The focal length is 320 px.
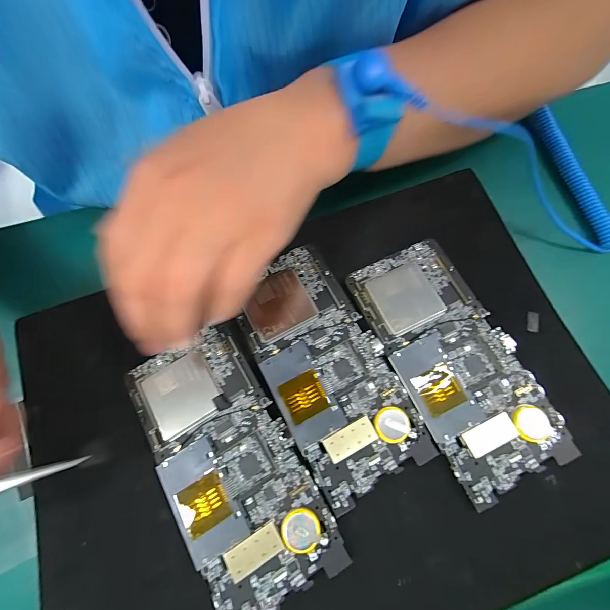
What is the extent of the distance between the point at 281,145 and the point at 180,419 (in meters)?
0.163

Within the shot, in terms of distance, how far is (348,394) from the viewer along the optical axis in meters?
0.197

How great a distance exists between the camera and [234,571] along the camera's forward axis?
164mm

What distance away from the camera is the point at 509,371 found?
0.644 ft

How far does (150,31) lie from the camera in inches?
5.22

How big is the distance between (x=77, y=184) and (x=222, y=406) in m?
0.164

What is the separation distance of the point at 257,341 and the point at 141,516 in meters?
0.125

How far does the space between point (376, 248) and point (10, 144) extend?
0.221 meters

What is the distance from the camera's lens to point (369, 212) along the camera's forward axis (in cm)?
24.0

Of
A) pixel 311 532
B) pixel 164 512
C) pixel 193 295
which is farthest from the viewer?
pixel 164 512

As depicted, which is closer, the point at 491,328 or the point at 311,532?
the point at 311,532

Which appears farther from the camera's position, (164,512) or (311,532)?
(164,512)

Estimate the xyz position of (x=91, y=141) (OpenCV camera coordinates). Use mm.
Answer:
(-125, -95, 186)

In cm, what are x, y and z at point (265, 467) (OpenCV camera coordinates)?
(-2.3, 9.4, 18.4)

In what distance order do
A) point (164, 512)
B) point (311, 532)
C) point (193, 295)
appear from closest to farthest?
point (193, 295), point (311, 532), point (164, 512)

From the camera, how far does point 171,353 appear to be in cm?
20.9

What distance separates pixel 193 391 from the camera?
0.648 ft

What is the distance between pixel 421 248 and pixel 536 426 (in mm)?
130

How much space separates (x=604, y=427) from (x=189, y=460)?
0.815ft

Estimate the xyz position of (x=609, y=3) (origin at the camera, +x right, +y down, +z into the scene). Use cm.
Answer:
(16.0, -15.8, 16.7)

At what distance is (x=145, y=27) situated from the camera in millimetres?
131

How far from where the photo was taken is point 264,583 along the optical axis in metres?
0.165

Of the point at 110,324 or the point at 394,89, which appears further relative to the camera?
the point at 110,324
